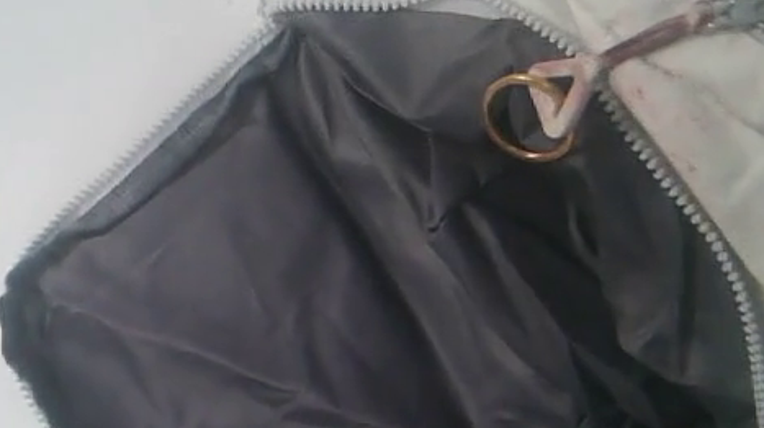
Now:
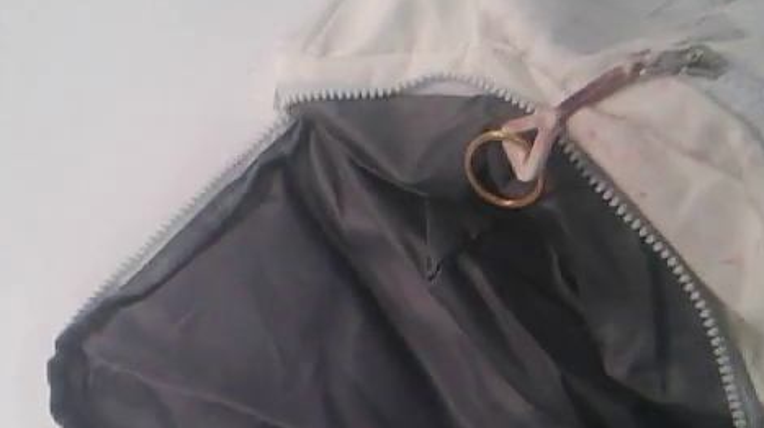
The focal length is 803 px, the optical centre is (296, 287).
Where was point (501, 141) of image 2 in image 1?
[528, 86]
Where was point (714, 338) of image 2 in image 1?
[747, 325]
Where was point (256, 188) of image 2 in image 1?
[235, 109]
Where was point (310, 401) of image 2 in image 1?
[290, 353]
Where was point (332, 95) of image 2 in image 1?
[328, 5]
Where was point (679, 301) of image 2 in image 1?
[713, 280]
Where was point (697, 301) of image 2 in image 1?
[734, 283]
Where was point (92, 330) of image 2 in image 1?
[48, 265]
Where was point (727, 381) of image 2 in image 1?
[756, 370]
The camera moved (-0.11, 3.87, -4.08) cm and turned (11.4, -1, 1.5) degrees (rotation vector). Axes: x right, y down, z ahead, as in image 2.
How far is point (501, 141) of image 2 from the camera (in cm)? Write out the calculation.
In image 1: (528, 86)
Lens distortion: small
Without the rotation = (528, 86) rotated by (-11.4, 1, -1.5) degrees = (533, 243)
Parallax in y = 243 - 141 = 102 px
Pixels from centre = 243 - 287 = -44 px
Depth = (focal length × move down - pixels from centre × move ahead) / parallax = (803 × 3.87 - (-44) × (-4.08)) / 102 = (3107.61 - 179.52) / 102 = 2928.09 / 102 = 28.7 cm
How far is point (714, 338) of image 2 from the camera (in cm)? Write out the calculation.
In image 1: (747, 325)
Lens distortion: small
Without the rotation = (747, 325) rotated by (-11.4, 1, -1.5) degrees = (782, 477)
Parallax in y = 477 - 338 = 139 px
Pixels from centre = 477 - 287 = 190 px
Depth = (focal length × move down - pixels from centre × move ahead) / parallax = (803 × 3.87 - 190 × (-4.08)) / 139 = (3107.61 - (-775.2)) / 139 = 3882.81 / 139 = 27.9 cm
